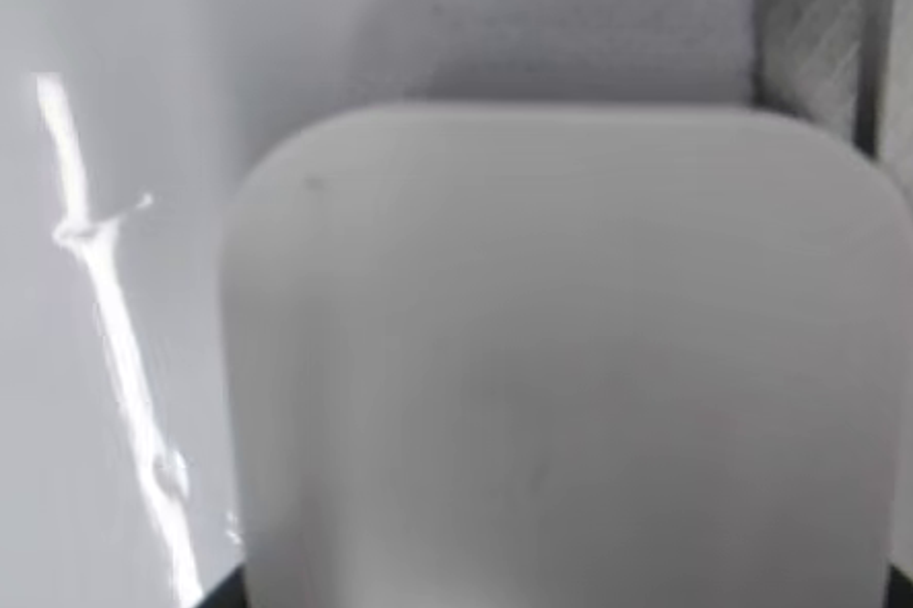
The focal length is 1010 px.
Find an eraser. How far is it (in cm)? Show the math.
Location: (565, 415)
Endpoints: (242, 517), (891, 517)
Apparent size = 891 - 242 = 649 px
Actual size ≈ 6.2 cm
Distance = focal length × actual size / apparent size = 1010 × 6.2 / 649 = 9.6 cm
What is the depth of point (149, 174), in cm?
12.4
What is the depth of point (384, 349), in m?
0.091
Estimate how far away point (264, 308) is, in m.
0.091
